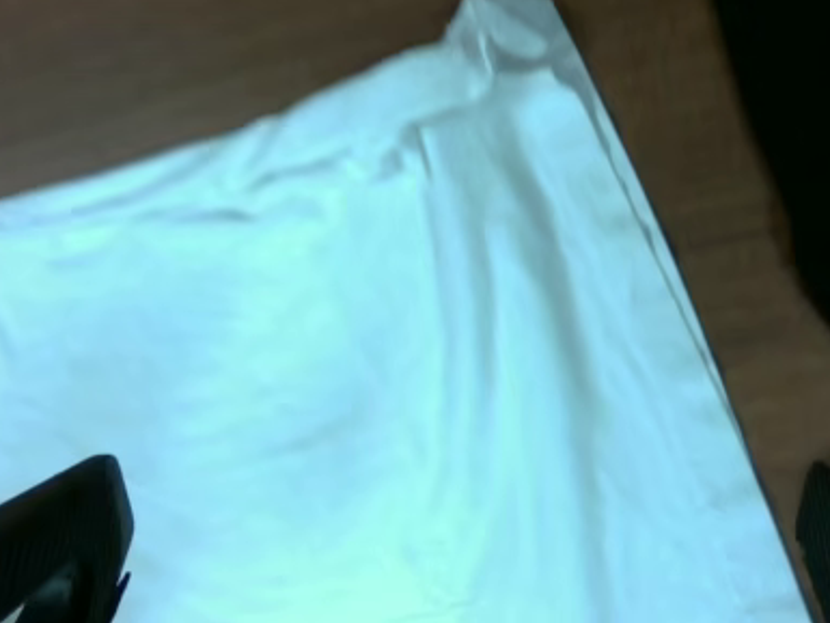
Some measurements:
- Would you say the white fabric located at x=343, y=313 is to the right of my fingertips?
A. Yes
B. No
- B
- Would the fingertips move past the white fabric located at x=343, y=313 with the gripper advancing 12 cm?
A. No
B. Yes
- A
